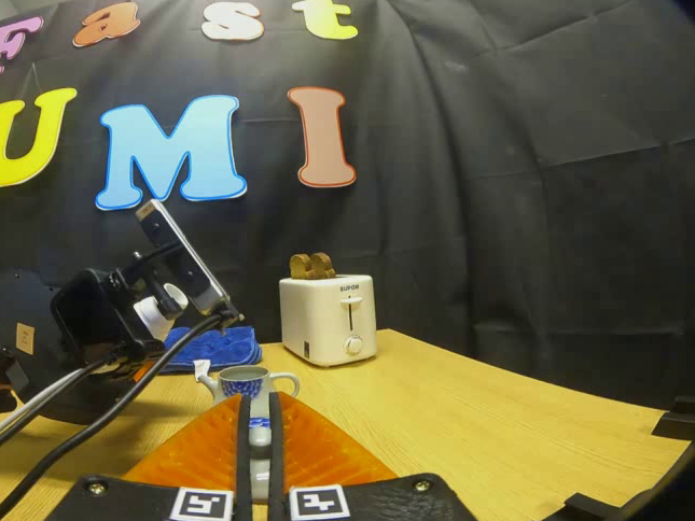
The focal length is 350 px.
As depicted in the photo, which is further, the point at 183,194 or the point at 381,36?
the point at 381,36

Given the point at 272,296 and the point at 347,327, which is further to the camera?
the point at 272,296

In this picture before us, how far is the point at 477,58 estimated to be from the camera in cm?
69.8

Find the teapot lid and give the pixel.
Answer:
(259, 434)

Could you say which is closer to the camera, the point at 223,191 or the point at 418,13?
the point at 223,191

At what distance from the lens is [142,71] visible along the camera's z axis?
0.675 m

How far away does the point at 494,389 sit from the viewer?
38.5cm

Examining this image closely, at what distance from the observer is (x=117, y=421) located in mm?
297

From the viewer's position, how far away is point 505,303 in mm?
674

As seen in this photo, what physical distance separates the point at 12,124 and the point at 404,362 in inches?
44.15

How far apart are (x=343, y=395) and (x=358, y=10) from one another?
4.312 ft

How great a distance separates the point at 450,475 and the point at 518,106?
76.7cm

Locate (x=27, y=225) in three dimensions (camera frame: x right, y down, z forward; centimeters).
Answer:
(-73.1, -9.0, 53.3)

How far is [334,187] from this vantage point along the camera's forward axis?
828mm

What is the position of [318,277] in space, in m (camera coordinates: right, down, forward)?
(-0.053, 0.035, 0.638)

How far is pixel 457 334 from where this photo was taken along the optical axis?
2.468 feet

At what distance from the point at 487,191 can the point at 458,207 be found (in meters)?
0.091

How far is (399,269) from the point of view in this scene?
84.4 centimetres
